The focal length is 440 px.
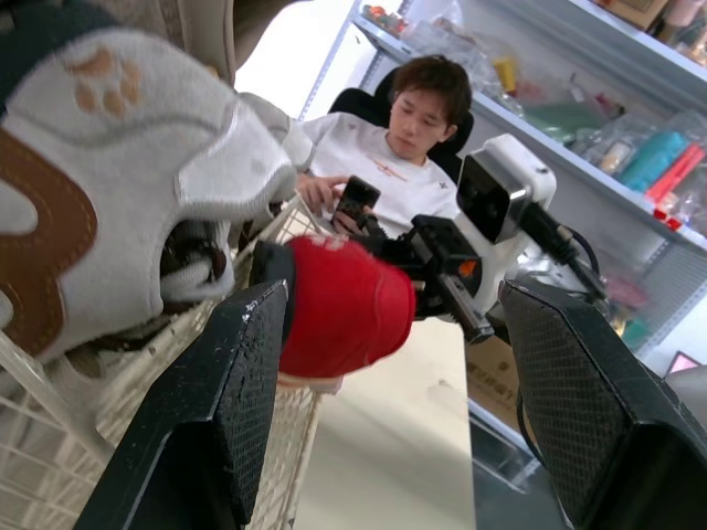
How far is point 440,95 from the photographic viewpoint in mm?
1139

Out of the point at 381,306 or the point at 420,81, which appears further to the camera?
the point at 420,81

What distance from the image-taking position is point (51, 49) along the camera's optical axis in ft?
0.33

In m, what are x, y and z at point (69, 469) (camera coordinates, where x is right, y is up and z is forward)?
(-0.105, -0.076, 0.157)

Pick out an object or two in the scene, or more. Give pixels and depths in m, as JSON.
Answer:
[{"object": "small grey shoe", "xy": [120, 188], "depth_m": 0.109}]

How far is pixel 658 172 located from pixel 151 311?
1633mm

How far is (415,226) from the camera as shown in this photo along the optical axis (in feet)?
0.85

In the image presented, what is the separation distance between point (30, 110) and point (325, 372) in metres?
0.14

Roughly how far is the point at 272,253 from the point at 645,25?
1602 mm

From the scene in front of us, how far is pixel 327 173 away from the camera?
1189 mm

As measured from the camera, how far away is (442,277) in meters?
0.24

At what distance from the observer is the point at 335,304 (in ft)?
0.59

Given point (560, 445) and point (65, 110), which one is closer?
point (560, 445)

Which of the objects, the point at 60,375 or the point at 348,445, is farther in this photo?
the point at 348,445

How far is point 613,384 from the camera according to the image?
0.06m

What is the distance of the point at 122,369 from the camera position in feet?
0.40

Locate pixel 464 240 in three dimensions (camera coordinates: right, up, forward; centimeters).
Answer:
(6.5, 1.4, 26.1)

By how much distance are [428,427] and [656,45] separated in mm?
1437
